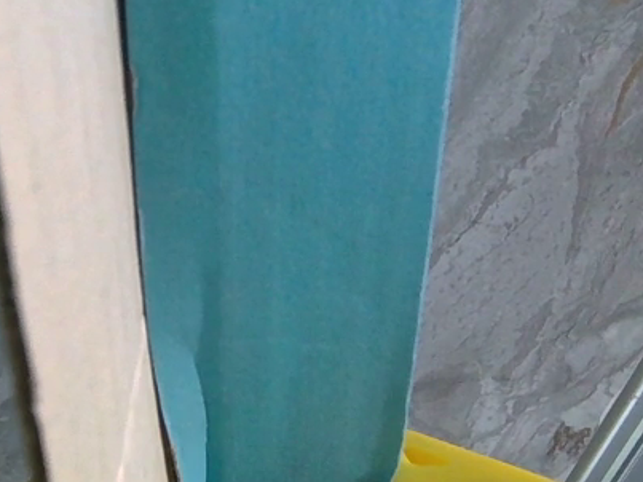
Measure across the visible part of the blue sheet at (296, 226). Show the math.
Actual size ~ 2.7 cm
Edge pixels: (141, 226), (428, 226)
Size in pixels = 428 - 141 = 287 px
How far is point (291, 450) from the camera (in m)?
0.066
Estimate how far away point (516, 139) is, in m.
0.200
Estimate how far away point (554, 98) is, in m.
0.196
